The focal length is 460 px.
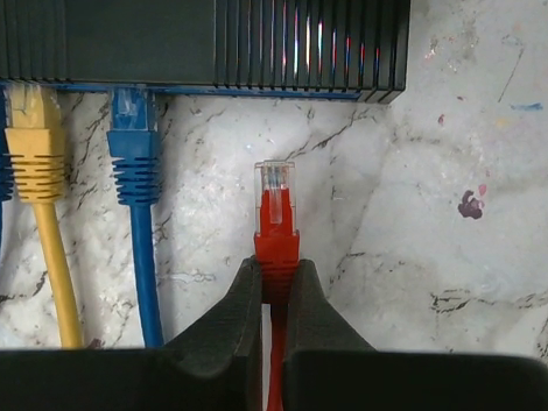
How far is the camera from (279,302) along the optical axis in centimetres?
12.9

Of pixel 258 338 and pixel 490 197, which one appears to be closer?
pixel 258 338

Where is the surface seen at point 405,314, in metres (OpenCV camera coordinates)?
(0.045, 0.037, 0.153)

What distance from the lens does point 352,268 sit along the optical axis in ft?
0.50

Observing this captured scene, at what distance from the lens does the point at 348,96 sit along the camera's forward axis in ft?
0.44

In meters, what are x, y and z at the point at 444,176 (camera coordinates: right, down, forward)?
(0.056, -0.010, 0.146)

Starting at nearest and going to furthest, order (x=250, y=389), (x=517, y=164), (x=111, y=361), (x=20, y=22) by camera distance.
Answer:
(x=111, y=361) < (x=250, y=389) < (x=20, y=22) < (x=517, y=164)

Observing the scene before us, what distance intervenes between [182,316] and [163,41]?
8.9cm

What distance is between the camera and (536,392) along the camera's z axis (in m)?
0.03

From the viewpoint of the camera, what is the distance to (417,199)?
14.8cm

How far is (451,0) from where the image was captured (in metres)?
0.14

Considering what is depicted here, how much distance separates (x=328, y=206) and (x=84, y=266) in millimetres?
85

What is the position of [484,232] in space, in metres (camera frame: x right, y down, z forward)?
(0.070, 0.009, 0.148)

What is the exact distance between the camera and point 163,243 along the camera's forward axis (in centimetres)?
15.5

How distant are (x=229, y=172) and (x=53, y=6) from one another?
0.216 feet

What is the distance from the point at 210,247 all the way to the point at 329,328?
0.243 ft

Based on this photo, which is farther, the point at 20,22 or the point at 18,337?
the point at 18,337

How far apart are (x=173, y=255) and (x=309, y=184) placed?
2.03 inches

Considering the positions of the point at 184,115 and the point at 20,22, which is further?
the point at 184,115

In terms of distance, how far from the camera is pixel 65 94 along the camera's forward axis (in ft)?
0.49

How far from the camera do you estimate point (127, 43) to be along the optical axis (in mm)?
122

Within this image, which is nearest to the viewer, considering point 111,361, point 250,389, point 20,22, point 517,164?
point 111,361

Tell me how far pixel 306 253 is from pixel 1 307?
0.350ft
